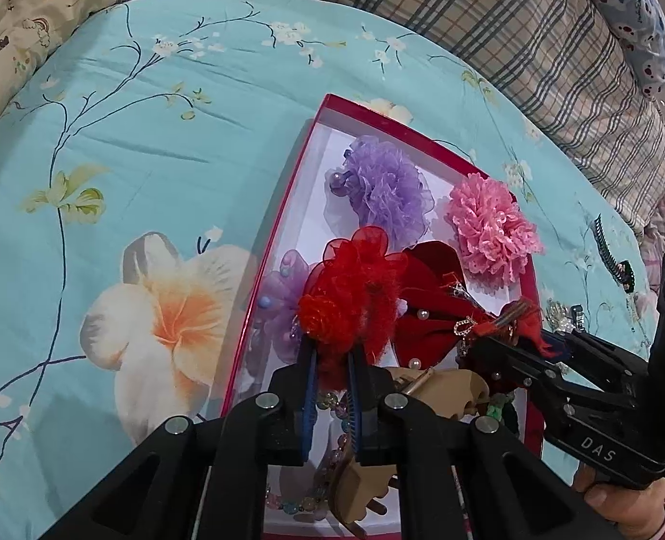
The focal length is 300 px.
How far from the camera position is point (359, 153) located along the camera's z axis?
17.7cm

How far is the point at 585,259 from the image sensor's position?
0.33 meters

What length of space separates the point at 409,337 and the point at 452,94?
0.991 feet

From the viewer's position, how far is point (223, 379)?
12.7 cm

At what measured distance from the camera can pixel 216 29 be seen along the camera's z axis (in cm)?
20.8

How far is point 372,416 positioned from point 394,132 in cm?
22.3

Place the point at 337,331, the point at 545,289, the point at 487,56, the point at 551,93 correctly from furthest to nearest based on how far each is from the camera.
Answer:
the point at 551,93 → the point at 487,56 → the point at 545,289 → the point at 337,331

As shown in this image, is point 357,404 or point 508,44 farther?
point 508,44

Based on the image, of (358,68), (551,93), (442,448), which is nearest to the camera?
(442,448)

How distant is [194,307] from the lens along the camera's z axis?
0.441 feet

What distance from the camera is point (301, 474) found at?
0.12 m

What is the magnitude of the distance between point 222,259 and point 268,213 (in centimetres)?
4.2

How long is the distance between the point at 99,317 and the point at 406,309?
0.17m

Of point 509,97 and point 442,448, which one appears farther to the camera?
point 509,97

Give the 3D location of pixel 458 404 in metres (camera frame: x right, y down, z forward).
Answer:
(0.068, 0.072, 0.137)

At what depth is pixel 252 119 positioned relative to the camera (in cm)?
19.9

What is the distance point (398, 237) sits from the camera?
183 mm

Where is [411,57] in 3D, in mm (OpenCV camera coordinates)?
(96, -259, 285)

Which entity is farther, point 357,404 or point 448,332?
point 448,332

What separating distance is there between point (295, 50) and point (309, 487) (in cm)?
34.4

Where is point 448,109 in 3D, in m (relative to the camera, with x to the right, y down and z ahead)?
(0.135, -0.186, 0.290)

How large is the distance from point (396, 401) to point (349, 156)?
15.3cm

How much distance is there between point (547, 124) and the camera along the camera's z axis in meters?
0.39
